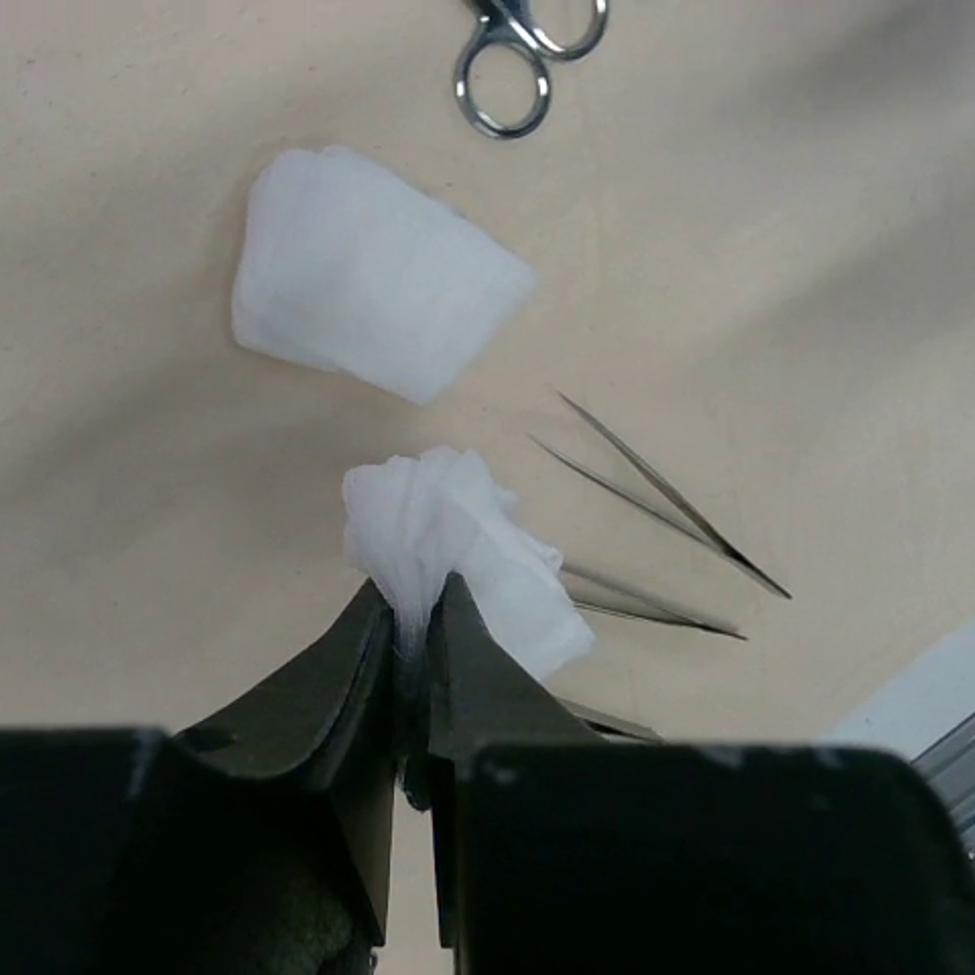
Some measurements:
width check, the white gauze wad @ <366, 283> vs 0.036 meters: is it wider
yep
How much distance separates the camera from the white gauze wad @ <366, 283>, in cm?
20.2
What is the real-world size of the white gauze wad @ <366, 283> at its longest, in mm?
71
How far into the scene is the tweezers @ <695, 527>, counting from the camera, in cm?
28.1
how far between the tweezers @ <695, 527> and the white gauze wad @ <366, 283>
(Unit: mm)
148
